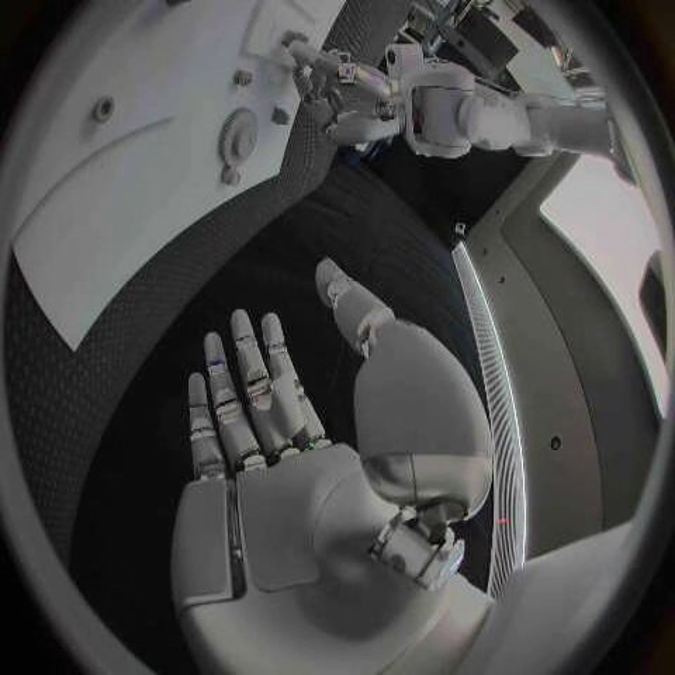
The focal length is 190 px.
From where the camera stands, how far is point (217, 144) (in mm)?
143

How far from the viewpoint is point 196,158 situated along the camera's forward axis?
0.420 feet
